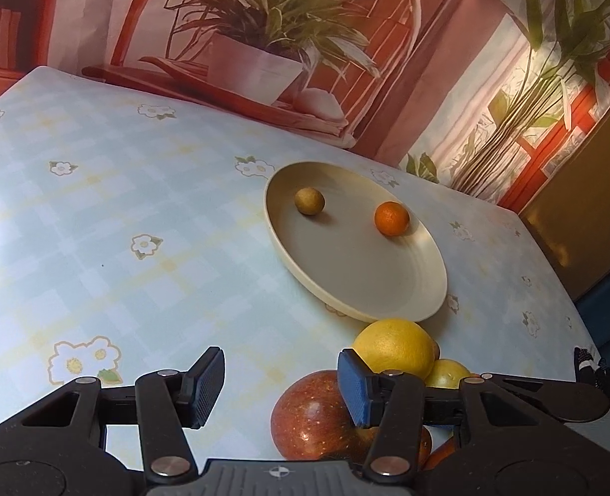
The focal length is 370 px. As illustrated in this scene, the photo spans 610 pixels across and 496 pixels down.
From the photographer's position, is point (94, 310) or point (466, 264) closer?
point (94, 310)

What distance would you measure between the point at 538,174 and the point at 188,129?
0.772m

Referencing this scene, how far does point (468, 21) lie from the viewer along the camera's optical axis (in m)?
0.477

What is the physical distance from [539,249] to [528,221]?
0.232 meters

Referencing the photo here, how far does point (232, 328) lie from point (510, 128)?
68.4cm

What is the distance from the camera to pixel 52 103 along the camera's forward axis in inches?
12.79

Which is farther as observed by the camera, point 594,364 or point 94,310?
point 594,364

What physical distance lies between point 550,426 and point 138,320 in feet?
0.741

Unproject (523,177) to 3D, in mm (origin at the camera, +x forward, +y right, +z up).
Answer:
(744, 504, 168)

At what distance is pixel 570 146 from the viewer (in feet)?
2.252

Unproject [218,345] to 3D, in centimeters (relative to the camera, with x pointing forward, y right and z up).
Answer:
(23.5, -5.6, -6.4)

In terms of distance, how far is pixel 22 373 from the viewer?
16.0cm

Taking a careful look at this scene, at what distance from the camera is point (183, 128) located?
1.260 ft

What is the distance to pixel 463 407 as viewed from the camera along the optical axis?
83 mm

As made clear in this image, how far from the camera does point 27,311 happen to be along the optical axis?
7.26 inches

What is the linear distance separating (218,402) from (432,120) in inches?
23.81

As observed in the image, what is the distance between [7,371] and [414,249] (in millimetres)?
382

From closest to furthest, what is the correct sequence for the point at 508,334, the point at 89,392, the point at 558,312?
1. the point at 89,392
2. the point at 508,334
3. the point at 558,312

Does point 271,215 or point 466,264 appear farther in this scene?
point 466,264

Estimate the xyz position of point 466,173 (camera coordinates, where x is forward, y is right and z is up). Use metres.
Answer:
(0.731, 0.343, 0.160)

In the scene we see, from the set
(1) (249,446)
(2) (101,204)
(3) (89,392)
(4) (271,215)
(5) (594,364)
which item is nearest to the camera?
(3) (89,392)

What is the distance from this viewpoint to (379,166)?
53.5 centimetres

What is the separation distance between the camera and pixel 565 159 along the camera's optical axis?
2.343 feet
